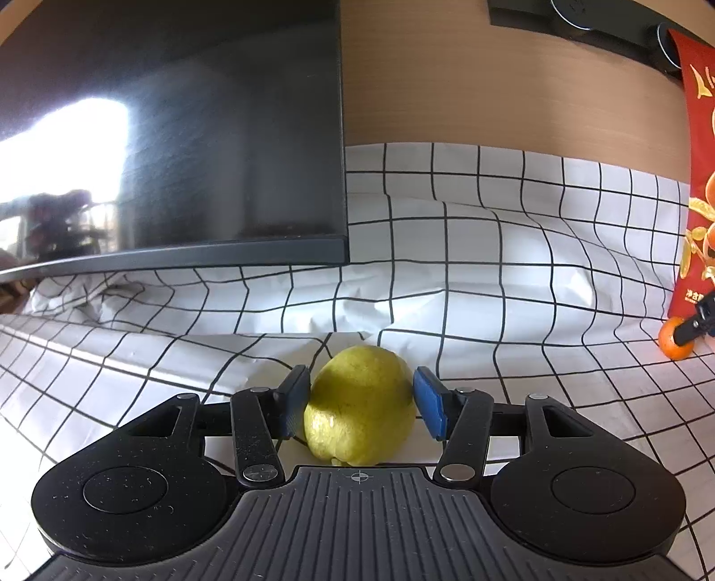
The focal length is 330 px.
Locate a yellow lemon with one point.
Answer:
(360, 405)

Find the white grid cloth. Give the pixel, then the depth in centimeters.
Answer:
(492, 268), 26.6 centimeters

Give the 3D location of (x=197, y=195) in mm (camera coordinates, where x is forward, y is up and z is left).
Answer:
(200, 67, 108)

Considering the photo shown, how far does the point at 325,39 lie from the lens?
158 mm

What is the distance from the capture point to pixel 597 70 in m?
0.225

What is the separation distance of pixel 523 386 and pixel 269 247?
0.199 metres

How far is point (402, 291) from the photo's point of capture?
0.272m

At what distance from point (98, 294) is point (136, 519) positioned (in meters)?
0.370

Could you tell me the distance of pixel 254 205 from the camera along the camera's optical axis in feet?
0.643

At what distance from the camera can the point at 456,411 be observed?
10.2 centimetres

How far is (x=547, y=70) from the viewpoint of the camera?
24.1cm

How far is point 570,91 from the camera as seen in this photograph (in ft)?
0.803

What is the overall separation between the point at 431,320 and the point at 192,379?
171mm

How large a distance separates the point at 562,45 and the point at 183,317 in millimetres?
481

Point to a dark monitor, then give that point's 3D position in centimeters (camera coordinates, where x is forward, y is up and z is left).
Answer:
[188, 148], at (19.1, 10.0, 11.5)

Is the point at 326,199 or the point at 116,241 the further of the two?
the point at 116,241

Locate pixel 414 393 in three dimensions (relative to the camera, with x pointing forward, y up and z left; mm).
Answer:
(138, -43, -25)

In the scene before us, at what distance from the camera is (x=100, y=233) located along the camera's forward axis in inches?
8.82

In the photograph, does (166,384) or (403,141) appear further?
(403,141)

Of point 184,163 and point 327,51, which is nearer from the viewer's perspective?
point 327,51

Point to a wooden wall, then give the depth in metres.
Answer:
(492,90), 0.262 metres
